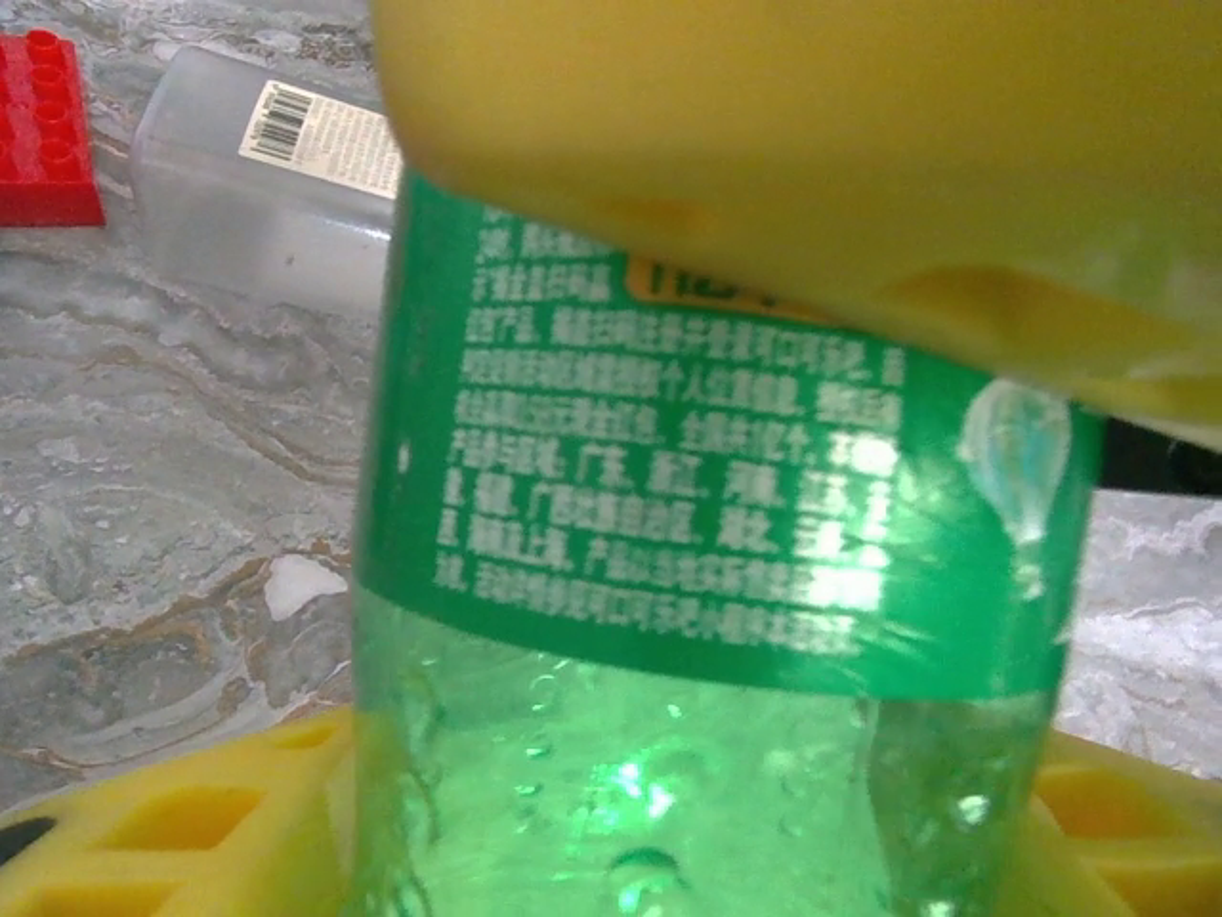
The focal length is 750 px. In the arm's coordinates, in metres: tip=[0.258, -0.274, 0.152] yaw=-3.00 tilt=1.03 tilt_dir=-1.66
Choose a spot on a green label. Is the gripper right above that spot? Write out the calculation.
Green label: pixel (726, 497)
Where the gripper would land: (630, 741)
Gap right in the picture ~ -0.012 m (measured parallel to the ground, though from here the point appears right of the landing spot)
Gap up in the picture ~ 0.008 m
Picture right, in the arm's axes = (cos(yaw), sin(yaw)) = (cos(-3.00), sin(-3.00)) = (-0.990, -0.141)
Picture up, in the arm's axes = (-sin(yaw), cos(yaw)) = (0.141, -0.990)
Move = gap right * picture right + gap up * picture up = -0.012 * (-0.990, -0.141) + 0.008 * (0.141, -0.990) = (0.013, -0.006) m
Goal = tip + move = (0.258, -0.274) + (0.013, -0.006) = (0.271, -0.280) m
Length of the move = sqrt(0.013**2 + (-0.006)**2) = 0.014 m
Lined up (within 0.02 m)? 0.014 < 0.02, so yes
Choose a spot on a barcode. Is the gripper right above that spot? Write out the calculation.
Barcode: pixel (283, 125)
Where the gripper would land: (630, 741)
Gap right in the picture ~ -0.081 m
Gap up in the picture ~ 0.174 m
Picture right, in the arm's axes = (cos(yaw), sin(yaw)) = (cos(-3.00), sin(-3.00)) = (-0.990, -0.141)
Picture up, in the arm's axes = (-sin(yaw), cos(yaw)) = (0.141, -0.990)
Move = gap right * picture right + gap up * picture up = -0.081 * (-0.990, -0.141) + 0.174 * (0.141, -0.990) = (0.105, -0.161) m
Goal = tip + move = (0.258, -0.274) + (0.105, -0.161) = (0.363, -0.435) m
Length of the move = sqrt(0.105**2 + (-0.161)**2) = 0.192 m
Lined up (within 0.02 m)? 0.192 >= 0.02, so no
